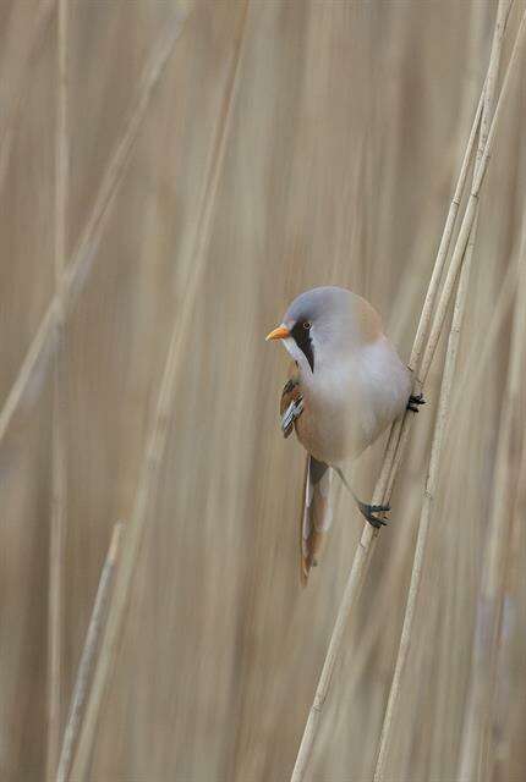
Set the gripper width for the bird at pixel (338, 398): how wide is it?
I'd estimate 5.8 centimeters.
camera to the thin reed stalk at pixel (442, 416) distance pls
Approximately 62.1 centimeters.
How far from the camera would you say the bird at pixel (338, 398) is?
It's 68.9 centimeters away.
